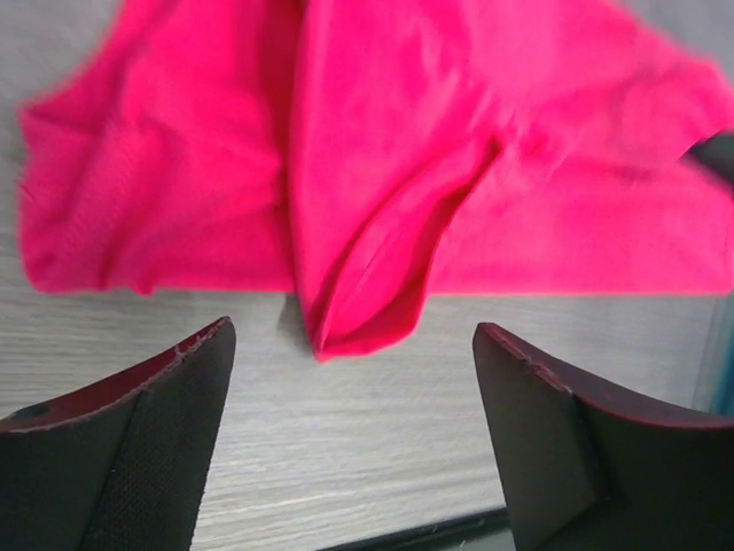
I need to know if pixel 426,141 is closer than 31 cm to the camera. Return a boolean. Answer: True
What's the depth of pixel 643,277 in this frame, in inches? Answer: Roughly 15.0 in from the viewpoint.
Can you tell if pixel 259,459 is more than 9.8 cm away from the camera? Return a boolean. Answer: True
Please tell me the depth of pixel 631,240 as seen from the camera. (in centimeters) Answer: It's roughly 35.7 cm from the lens.
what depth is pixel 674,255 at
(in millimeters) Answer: Its depth is about 409 mm.
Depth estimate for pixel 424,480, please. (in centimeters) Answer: About 26.6 cm from the camera.
